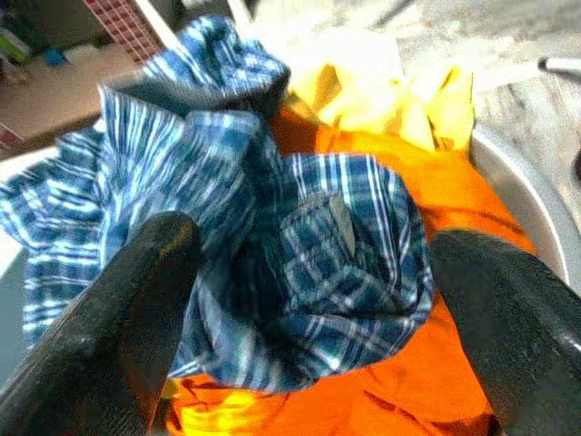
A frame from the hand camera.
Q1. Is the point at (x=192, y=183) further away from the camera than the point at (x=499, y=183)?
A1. No

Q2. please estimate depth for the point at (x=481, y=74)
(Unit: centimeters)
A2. ~102.3 centimeters

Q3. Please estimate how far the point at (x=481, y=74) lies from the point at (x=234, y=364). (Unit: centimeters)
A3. ~115.0 centimeters

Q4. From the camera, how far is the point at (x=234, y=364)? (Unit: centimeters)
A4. ~12.7 centimeters

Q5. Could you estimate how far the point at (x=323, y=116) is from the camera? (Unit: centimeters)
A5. ~26.8 centimeters

